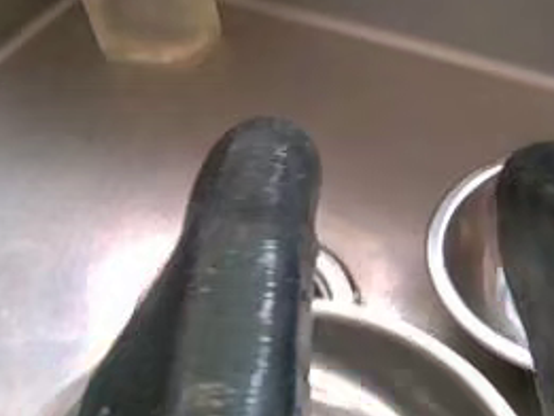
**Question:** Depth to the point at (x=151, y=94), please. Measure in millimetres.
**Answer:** 513

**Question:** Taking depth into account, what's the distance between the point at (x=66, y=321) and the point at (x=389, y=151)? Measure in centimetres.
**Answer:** 18.5

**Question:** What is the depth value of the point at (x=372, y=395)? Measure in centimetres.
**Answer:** 33.1

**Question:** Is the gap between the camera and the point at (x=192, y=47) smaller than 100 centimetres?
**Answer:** yes

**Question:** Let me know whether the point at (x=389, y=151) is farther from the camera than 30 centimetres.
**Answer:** yes

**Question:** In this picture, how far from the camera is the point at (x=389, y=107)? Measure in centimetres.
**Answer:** 47.0

